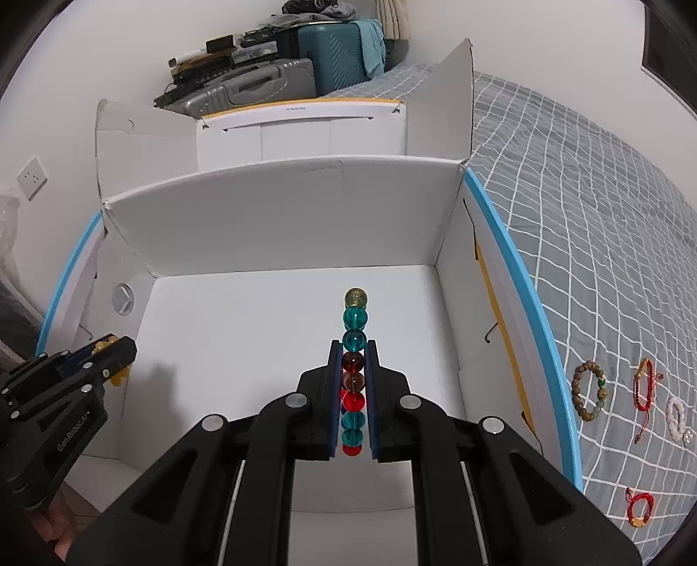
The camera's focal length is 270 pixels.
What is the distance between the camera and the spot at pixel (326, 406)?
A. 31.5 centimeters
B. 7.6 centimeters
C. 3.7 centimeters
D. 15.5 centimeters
B
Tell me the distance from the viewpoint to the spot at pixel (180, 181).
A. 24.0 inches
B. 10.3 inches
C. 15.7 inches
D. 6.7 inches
D
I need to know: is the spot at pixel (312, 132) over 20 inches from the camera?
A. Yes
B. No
B
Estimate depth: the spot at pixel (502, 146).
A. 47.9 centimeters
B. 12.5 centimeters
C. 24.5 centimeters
A
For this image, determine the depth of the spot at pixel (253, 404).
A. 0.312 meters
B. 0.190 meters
B
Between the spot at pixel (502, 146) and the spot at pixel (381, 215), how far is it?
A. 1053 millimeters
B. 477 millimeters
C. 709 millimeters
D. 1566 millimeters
B
